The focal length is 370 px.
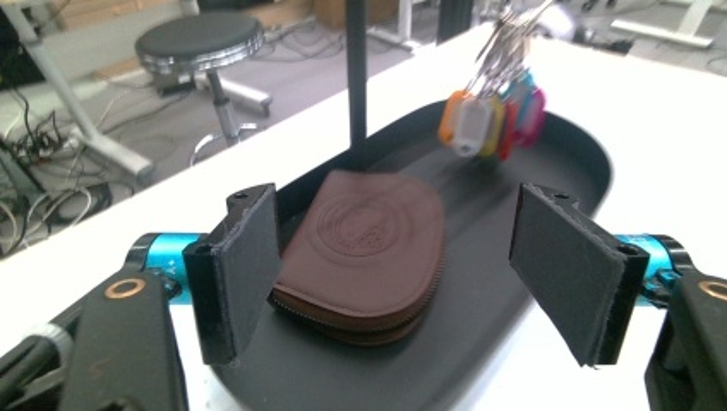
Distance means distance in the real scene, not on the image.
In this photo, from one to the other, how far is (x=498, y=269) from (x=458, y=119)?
0.11m

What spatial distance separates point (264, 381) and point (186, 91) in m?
1.97

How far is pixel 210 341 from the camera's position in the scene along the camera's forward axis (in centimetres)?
7.6

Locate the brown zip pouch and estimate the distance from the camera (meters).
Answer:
(364, 252), 0.202 meters

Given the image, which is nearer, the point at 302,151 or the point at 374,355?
the point at 374,355

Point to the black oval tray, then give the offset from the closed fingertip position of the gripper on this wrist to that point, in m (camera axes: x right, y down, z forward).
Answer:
(566,158), offset (0.148, -0.044, 0.174)

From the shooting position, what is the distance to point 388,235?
0.21m

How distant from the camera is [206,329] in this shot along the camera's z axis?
0.07m

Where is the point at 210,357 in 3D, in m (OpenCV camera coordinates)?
(-0.032, 0.032, 0.077)

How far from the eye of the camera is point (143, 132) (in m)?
1.59

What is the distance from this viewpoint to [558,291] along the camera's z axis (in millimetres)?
90

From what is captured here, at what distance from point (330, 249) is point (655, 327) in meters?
0.18

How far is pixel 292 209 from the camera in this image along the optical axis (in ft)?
0.84

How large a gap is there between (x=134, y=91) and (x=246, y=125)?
2.540 ft

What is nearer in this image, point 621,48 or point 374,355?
point 374,355

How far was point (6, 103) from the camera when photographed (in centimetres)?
183.4

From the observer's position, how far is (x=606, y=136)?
0.33m

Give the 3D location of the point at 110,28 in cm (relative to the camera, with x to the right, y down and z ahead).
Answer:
(-89.4, -62.7, 130.2)

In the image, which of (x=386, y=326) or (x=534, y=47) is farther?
(x=534, y=47)
